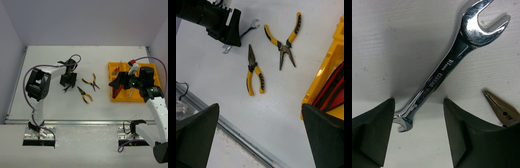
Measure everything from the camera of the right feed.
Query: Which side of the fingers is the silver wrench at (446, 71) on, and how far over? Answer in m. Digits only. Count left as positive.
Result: -0.025
